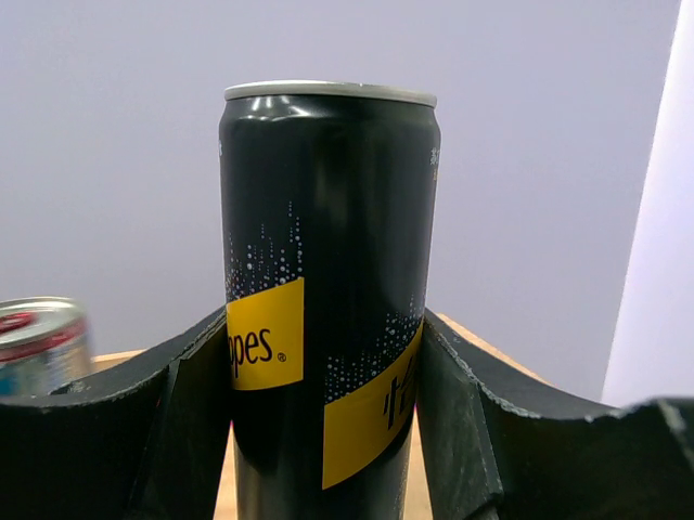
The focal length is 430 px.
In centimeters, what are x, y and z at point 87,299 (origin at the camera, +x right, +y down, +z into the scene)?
(-29.4, 4.2, 48.0)

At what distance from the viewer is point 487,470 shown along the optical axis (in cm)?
7.1

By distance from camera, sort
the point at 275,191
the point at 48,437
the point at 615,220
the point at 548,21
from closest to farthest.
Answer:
1. the point at 48,437
2. the point at 275,191
3. the point at 548,21
4. the point at 615,220

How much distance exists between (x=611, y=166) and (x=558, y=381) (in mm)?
350

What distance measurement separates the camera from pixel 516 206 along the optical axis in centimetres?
59.3

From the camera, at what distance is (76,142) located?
0.444m

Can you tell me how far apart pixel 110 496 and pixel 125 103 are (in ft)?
1.557

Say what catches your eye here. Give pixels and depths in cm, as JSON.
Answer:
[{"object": "can", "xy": [325, 270], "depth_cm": 9.8}]

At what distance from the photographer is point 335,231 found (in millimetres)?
96

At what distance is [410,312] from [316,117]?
0.179 feet

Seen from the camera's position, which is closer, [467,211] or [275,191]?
[275,191]

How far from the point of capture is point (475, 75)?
532 millimetres

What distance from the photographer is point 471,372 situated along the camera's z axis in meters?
0.087

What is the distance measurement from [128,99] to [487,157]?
0.437 metres

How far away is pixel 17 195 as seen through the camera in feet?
1.444

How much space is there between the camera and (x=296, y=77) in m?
0.482

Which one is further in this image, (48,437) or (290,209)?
(290,209)

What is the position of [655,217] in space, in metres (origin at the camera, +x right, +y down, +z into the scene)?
(0.459, -0.068, 0.621)
